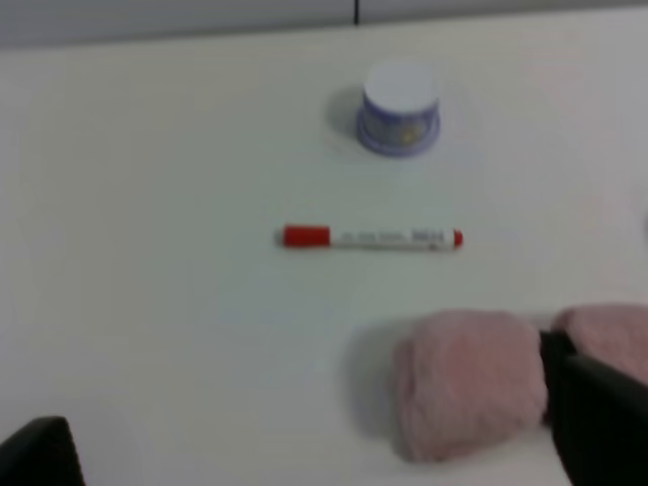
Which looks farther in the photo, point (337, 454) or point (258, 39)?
point (258, 39)

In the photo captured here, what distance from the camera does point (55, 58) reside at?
61.0 cm

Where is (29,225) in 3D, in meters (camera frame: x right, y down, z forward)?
(-0.236, -0.010, 0.500)

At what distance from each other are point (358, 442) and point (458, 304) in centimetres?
12.5

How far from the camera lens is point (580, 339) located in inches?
14.76

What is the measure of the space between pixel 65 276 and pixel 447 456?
1.003 ft

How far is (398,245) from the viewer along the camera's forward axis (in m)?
0.47

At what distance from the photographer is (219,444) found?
400mm

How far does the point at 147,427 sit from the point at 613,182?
1.332 feet

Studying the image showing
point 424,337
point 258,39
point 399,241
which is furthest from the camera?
point 258,39

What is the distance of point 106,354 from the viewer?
43.6cm

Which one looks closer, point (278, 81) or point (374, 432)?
point (374, 432)

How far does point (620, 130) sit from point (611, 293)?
0.546 feet

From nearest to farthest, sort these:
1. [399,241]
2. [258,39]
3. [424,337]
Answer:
[424,337]
[399,241]
[258,39]

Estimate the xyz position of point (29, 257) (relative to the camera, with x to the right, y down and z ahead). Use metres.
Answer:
(-0.228, 0.015, 0.483)

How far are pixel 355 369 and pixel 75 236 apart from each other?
0.25 m

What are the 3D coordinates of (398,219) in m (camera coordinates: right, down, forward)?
(0.060, -0.015, 0.494)

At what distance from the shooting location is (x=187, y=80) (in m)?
0.59

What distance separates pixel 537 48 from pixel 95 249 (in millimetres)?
444

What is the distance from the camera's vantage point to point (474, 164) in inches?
20.61

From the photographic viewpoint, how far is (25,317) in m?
0.45

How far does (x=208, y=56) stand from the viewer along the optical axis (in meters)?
0.60

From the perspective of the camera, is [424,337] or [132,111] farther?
[132,111]
